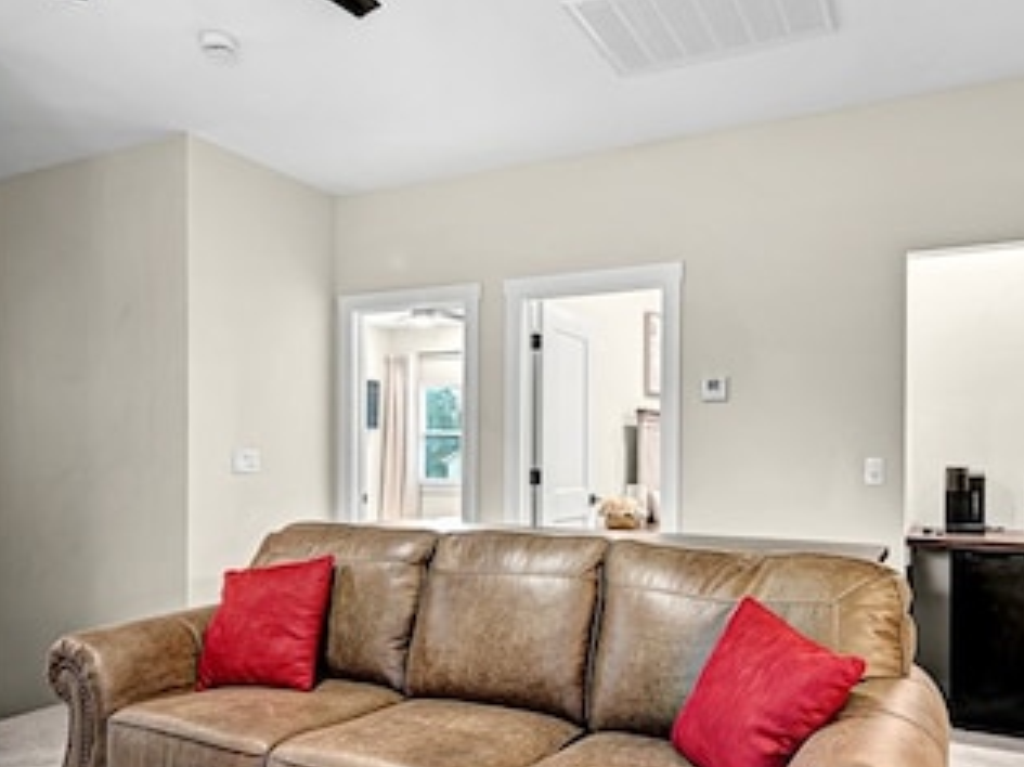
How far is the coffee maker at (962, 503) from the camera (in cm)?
436.9
